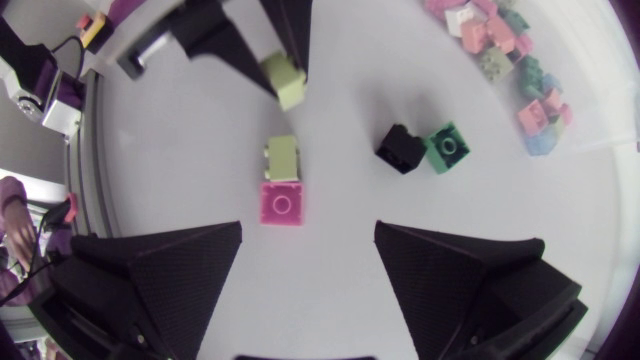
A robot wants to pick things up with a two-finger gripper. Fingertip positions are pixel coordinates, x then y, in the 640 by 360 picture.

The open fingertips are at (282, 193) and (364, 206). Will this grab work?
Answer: No

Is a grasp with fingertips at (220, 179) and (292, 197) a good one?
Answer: No

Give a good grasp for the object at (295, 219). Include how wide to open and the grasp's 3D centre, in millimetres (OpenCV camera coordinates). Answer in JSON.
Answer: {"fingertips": [[254, 184], [320, 184]], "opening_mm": 54, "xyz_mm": [-19, 13, 179]}

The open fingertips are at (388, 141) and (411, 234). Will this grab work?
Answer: No

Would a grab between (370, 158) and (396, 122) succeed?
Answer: Yes

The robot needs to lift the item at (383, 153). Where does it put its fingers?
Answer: [[359, 129], [432, 175]]

